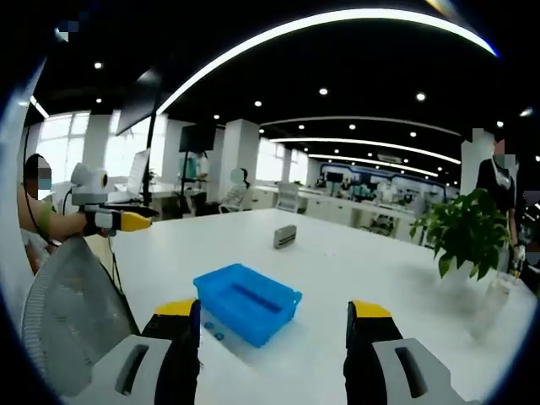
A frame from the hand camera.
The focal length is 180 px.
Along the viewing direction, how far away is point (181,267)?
16.3 in

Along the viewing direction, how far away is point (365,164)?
194.1 in

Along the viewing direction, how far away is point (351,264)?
21.5 in

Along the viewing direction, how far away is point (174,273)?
14.7 in

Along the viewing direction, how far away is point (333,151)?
214.8 in

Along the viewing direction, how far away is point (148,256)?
16.4 in

